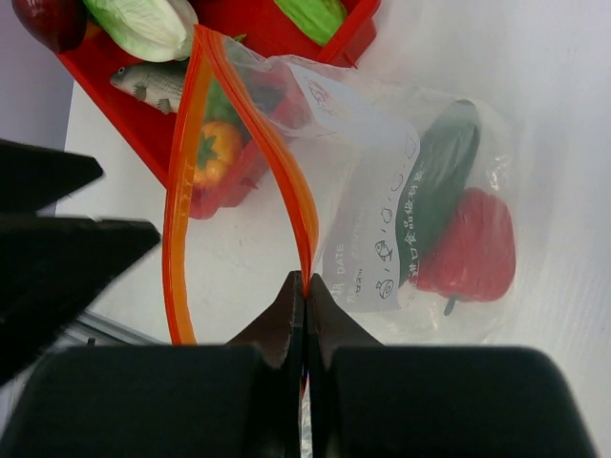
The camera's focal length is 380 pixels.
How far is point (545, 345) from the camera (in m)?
0.343
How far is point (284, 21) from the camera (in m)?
0.442
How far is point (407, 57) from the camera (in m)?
0.391
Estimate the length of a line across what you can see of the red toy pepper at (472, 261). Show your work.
True span ≈ 10.3 cm
Edges: (447, 305), (506, 206)
Span in the image = √((506 - 447)² + (305 - 206)²) = 115 px
